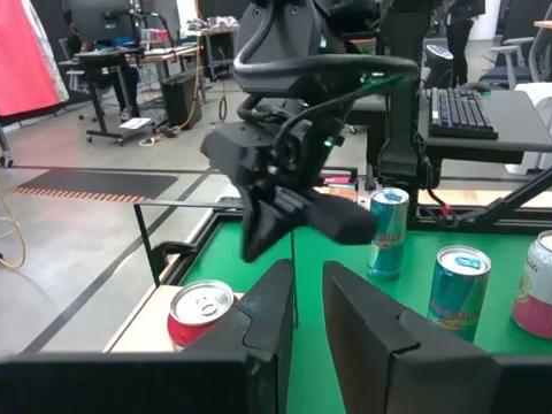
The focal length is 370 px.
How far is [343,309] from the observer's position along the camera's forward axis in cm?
8.2

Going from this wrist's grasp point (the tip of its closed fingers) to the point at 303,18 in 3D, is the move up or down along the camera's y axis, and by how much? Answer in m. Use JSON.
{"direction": "up", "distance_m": 0.137}

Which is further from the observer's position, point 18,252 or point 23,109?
point 23,109

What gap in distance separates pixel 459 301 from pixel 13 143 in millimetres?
5269

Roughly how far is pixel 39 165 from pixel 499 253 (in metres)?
4.139

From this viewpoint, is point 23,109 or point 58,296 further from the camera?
point 23,109

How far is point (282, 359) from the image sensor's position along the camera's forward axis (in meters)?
0.068

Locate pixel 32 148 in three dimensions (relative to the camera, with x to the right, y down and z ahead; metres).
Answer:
(-2.738, -0.654, 4.150)

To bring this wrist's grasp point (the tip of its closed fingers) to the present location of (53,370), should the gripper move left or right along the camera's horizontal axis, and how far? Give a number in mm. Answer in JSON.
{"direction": "left", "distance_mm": 30}

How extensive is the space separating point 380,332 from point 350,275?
0.095 ft

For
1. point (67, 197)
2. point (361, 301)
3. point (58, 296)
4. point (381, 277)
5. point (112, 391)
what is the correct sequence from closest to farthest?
point (112, 391) → point (361, 301) → point (381, 277) → point (58, 296) → point (67, 197)

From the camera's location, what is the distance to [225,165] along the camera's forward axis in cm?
28.4

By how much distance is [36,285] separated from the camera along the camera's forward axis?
6.556ft

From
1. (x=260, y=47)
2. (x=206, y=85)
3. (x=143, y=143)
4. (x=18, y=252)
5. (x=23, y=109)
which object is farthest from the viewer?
(x=206, y=85)

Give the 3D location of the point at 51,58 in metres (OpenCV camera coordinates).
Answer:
(-3.005, -1.992, 4.934)

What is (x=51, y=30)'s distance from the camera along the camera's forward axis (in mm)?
4901

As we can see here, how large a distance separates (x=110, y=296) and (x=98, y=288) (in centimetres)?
11.9

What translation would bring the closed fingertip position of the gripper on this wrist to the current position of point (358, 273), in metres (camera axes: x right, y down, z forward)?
(0.121, 0.085, 0.480)

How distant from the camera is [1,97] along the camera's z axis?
4.502 meters

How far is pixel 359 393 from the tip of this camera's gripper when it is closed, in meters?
0.040

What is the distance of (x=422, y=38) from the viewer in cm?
50.8

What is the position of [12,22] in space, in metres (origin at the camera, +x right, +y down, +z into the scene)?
(-3.217, -2.252, 4.494)

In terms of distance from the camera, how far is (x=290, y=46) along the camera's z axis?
0.774 feet

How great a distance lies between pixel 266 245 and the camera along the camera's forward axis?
350 mm

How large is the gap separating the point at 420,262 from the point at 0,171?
4203mm

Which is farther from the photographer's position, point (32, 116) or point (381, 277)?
point (32, 116)

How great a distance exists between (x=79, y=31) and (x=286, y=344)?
444.5 cm
